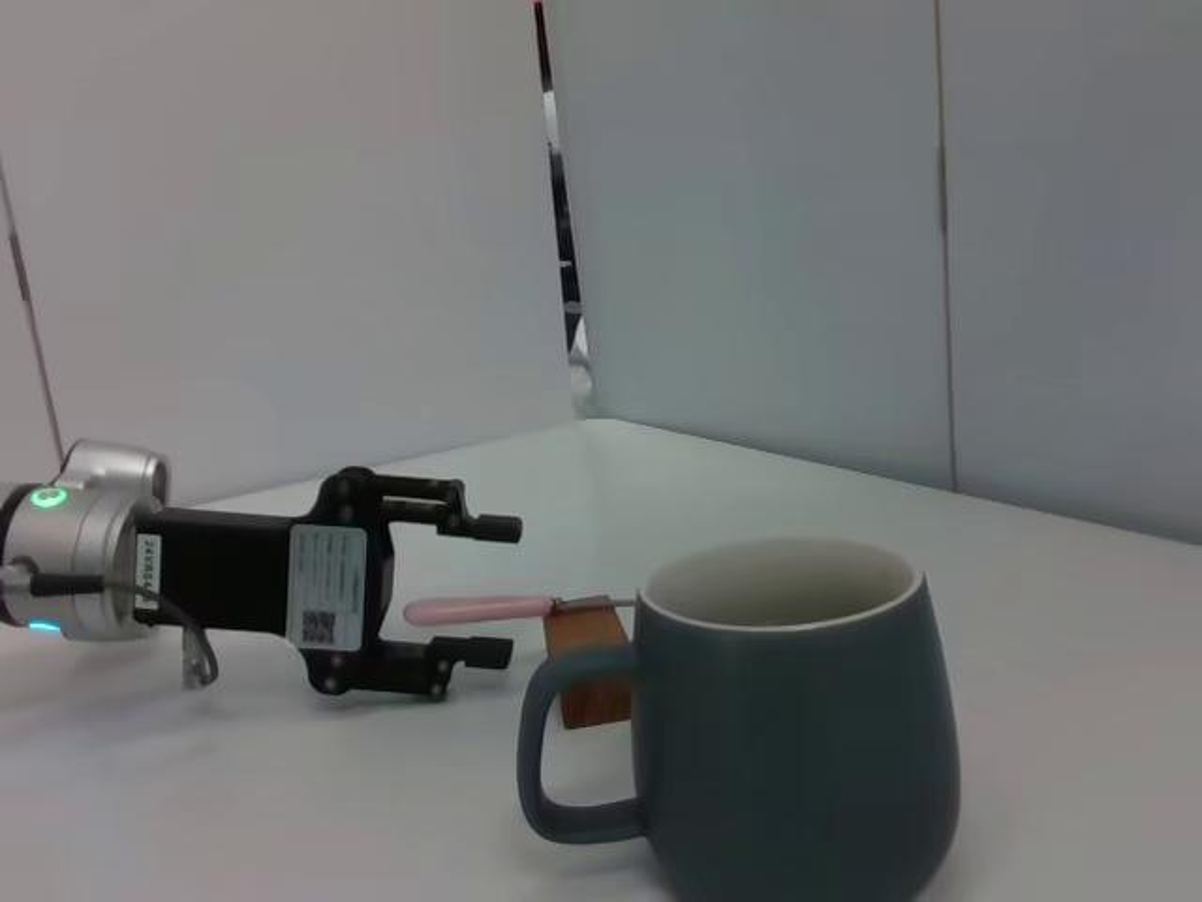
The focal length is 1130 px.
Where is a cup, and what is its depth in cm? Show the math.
Pixel: (795, 724)
Edge pixels: (521, 720), (953, 720)
Size in pixels = 953 - 521 = 432 px
Actual size: about 11.9 cm
Depth = focal length * actual size / size in pixels = 1130 * 11.9 / 432 = 31.1 cm
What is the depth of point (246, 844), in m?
0.379
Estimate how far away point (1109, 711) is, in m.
0.414
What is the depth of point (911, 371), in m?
0.716
